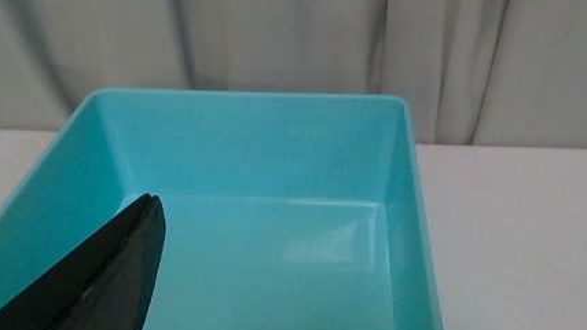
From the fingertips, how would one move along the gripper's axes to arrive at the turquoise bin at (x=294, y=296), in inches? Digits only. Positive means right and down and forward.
[-1, +10, +7]
